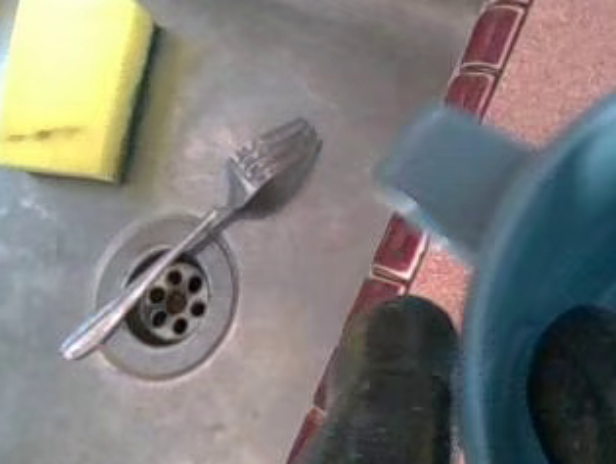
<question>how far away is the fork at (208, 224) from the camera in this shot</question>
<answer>41.5 centimetres</answer>
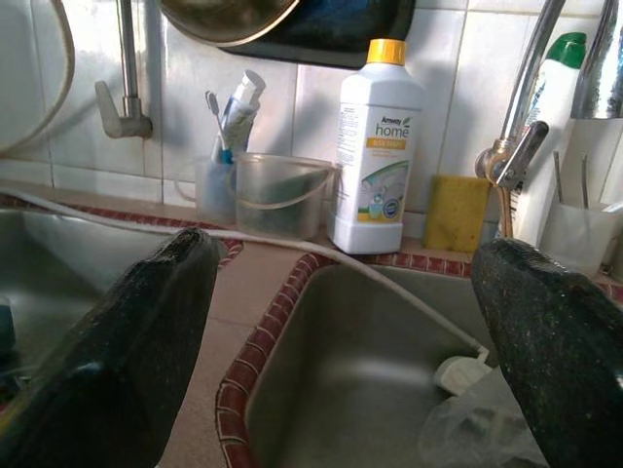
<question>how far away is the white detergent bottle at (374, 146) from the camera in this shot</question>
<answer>40.8 centimetres</answer>
